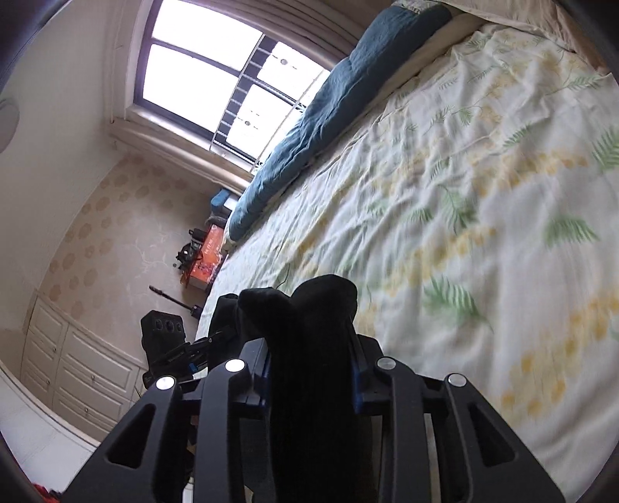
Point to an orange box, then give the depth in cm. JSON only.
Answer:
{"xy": [205, 267], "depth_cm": 192.2}

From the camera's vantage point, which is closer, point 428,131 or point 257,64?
point 428,131

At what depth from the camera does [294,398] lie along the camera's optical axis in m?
0.082

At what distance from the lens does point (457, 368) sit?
0.392 ft

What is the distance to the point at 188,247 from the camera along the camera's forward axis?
6.824 feet

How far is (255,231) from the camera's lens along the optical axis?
107.7 cm

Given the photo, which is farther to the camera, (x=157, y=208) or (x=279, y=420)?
(x=157, y=208)

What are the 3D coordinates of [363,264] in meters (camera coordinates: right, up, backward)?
(0.057, -0.005, -0.270)

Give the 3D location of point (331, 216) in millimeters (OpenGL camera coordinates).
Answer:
(32, 76, -413)

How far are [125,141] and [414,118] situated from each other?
2.755 meters

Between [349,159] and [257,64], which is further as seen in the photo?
[257,64]

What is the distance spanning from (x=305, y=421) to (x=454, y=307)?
0.127 metres

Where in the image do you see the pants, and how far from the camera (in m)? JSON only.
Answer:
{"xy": [310, 310], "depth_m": 0.100}

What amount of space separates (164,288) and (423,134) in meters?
2.397

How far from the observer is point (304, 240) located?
0.441m

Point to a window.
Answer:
(217,85)

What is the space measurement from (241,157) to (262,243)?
164.1 cm

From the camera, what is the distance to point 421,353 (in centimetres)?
15.0

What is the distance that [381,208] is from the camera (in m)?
0.291

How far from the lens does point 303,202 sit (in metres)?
0.606
